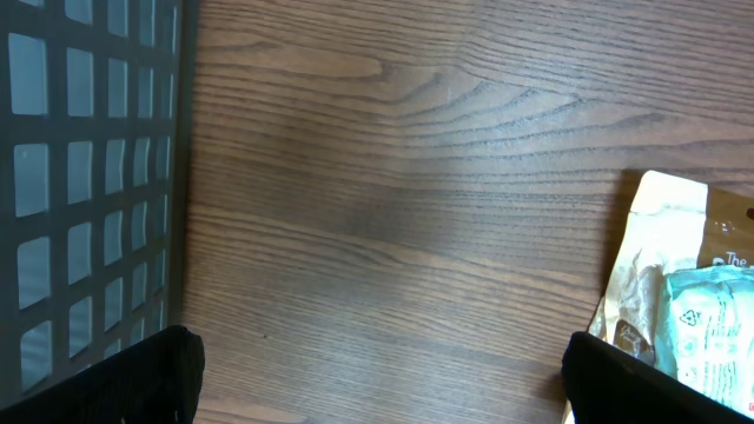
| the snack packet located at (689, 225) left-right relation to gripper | Right. |
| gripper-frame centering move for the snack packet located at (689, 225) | Right by 19.8 cm, down by 4.1 cm. |
